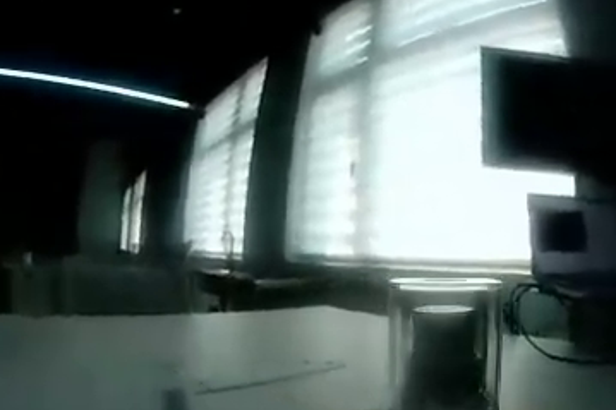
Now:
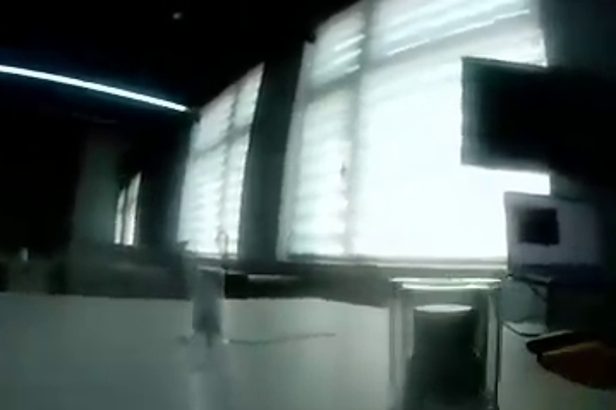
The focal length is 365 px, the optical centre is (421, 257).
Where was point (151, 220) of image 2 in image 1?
[157, 219]
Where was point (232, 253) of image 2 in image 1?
[238, 253]
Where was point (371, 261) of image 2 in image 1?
[383, 263]
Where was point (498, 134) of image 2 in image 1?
[519, 131]
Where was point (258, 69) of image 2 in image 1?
[262, 63]
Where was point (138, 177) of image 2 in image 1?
[143, 176]
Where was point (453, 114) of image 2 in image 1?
[472, 108]
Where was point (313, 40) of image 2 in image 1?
[319, 31]
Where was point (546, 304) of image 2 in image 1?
[568, 313]
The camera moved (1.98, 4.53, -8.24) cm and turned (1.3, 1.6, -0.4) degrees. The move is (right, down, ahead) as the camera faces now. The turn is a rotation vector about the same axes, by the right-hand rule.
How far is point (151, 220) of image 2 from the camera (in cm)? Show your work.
Same point in image 1: (157, 219)
Lens distortion: too large to triangulate
Estimated depth ≈ 401.8 cm
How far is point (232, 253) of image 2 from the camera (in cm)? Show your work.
Same point in image 1: (238, 253)
Lens distortion: too large to triangulate
Estimated depth ≈ 271.4 cm
